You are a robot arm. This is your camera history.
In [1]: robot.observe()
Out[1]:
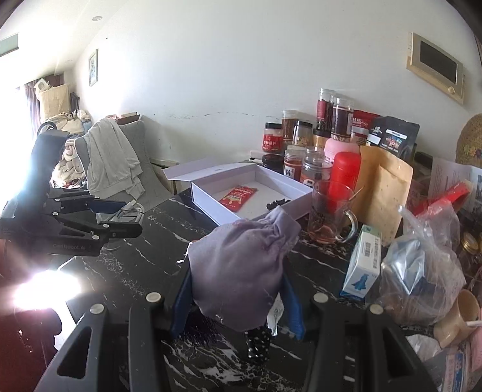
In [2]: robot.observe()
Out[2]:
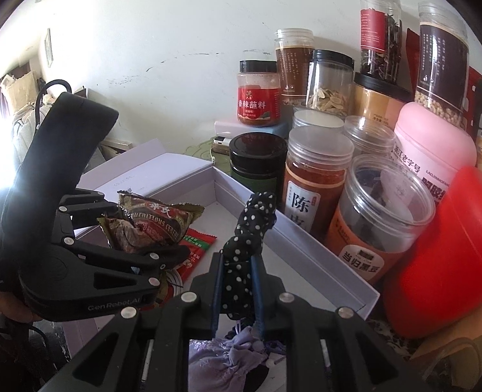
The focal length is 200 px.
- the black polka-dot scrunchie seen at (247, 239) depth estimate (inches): 5
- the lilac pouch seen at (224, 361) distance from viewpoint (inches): 4
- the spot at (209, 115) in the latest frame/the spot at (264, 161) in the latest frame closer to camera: spot at (264, 161) in the latest frame
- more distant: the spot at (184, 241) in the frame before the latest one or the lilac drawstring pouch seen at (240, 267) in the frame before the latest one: spot at (184, 241) in the frame before the latest one
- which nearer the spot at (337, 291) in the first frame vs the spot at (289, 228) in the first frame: spot at (289, 228) in the first frame
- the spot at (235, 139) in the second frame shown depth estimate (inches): 10
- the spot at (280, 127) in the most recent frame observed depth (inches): 12
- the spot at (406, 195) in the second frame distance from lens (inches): 5
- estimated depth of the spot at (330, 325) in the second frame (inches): 2
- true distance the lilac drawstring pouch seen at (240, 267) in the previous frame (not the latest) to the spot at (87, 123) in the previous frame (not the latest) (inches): 100
